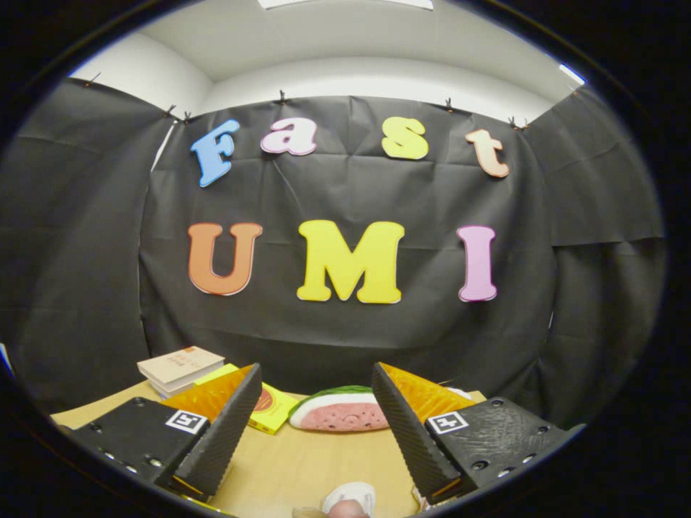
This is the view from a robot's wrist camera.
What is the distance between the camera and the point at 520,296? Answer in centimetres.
75.7 centimetres.

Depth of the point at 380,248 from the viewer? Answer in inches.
31.3 inches.

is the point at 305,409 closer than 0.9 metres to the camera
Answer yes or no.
Yes.

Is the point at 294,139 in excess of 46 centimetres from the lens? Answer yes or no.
Yes.

